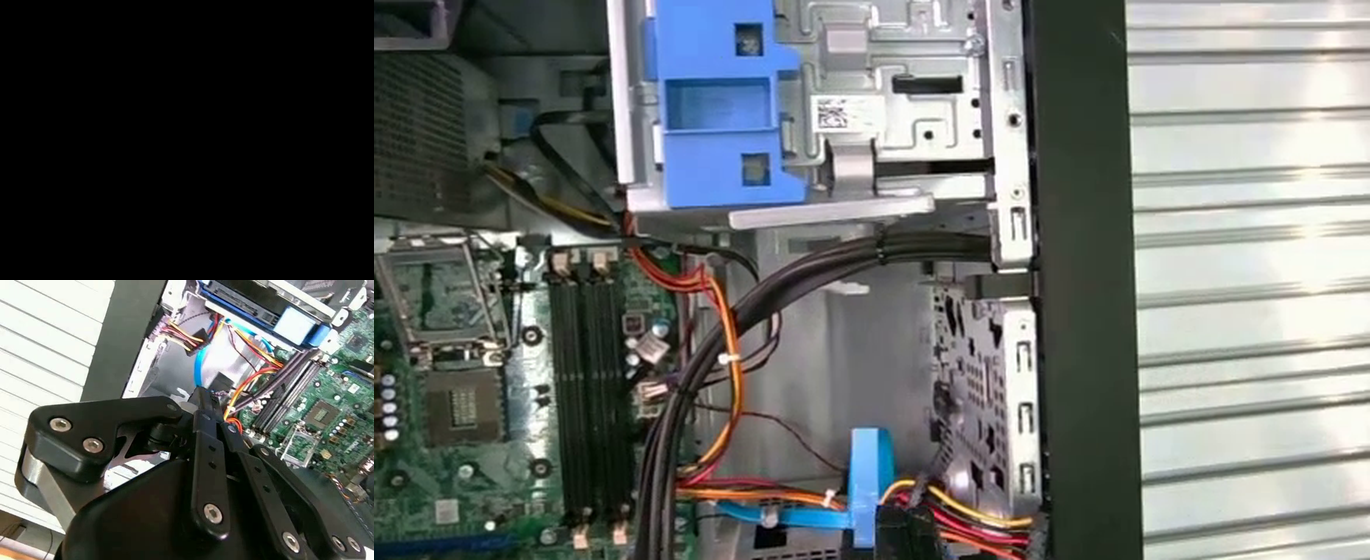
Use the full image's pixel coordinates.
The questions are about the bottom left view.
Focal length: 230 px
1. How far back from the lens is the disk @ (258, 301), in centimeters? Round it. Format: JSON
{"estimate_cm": 19}
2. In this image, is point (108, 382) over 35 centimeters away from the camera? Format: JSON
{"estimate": false}
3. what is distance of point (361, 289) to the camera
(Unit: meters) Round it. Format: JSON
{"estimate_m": 0.17}
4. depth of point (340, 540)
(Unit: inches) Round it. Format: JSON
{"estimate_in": 3}
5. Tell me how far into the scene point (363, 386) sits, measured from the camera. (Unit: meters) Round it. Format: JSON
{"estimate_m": 0.34}
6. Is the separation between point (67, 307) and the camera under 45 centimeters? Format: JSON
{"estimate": true}
